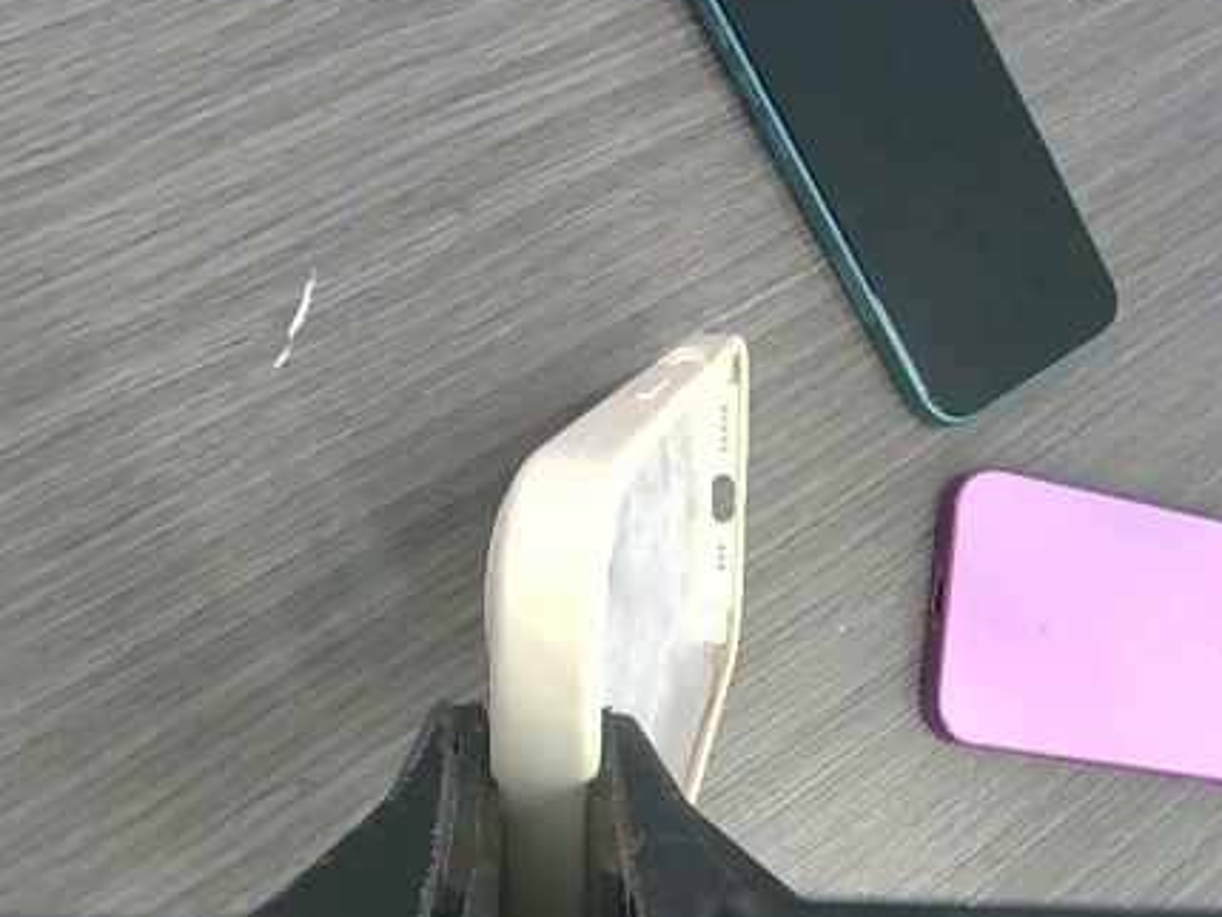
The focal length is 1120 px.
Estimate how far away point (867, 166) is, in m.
0.278
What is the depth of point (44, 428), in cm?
22.7
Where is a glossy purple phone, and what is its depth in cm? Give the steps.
Pixel: (1115, 630)
Edge pixels: (1144, 767), (1181, 514)
Size in pixels = √((1181 − 1144)² + (767 − 514)²) = 256 px
Physical size ≈ 6.9 cm
Distance from the camera = focal length × physical size ÷ size in pixels = 1120 × 6.9 ÷ 256 = 30.2 cm
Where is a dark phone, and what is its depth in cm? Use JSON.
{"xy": [841, 18], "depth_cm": 27.8}
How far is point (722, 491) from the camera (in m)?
0.246
